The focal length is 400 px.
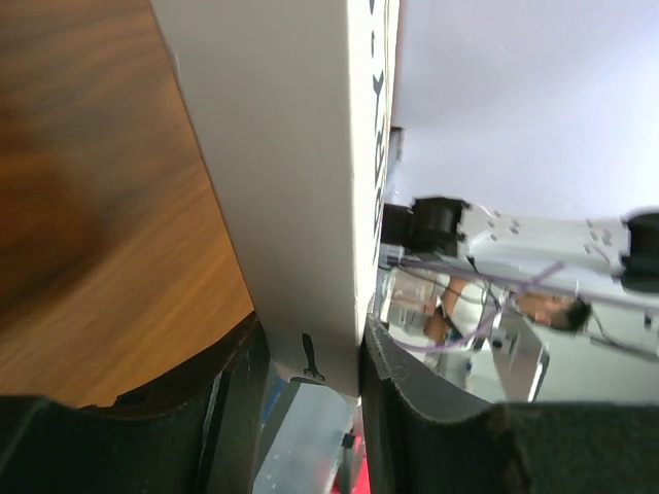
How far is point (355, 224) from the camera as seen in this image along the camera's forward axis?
0.079 meters

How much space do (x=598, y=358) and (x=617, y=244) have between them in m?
2.243

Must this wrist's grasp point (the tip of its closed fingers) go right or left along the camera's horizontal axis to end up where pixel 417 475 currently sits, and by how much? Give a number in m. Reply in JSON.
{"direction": "right", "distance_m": 0.020}

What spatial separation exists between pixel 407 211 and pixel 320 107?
0.515m

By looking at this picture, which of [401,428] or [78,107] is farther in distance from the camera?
[78,107]

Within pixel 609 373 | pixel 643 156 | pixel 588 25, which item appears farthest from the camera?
pixel 609 373

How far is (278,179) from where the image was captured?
0.244 feet

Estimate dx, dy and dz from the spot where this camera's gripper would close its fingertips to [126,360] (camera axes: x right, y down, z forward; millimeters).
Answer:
(-91, 28, 40)

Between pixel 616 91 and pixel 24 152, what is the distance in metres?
0.826

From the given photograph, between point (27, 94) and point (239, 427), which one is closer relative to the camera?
point (239, 427)

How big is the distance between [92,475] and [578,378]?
9.490 ft

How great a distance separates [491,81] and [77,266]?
0.750 meters

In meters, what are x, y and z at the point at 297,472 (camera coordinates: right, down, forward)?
(-0.049, 0.281, 0.503)

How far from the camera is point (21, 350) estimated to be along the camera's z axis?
13.8 cm

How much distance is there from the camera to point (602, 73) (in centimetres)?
66.3

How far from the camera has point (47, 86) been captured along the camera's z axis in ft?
0.426

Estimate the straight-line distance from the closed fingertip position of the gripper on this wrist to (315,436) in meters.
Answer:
0.475

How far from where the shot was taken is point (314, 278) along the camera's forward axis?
0.094 metres

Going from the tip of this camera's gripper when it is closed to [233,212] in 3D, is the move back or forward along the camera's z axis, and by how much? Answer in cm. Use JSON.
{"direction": "back", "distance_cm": 6.4}

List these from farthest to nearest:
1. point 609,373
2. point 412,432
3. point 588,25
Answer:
point 609,373, point 588,25, point 412,432

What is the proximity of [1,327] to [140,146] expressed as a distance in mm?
86

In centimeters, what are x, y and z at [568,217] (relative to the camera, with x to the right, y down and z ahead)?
(48.3, -6.8, 82.6)

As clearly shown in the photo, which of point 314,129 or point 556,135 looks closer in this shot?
point 314,129

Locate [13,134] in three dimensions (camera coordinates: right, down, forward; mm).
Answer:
(-100, -36, 123)

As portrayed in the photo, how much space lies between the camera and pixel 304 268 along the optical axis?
0.301 ft

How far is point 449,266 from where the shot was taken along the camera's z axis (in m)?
0.908

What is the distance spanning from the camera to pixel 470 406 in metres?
0.065
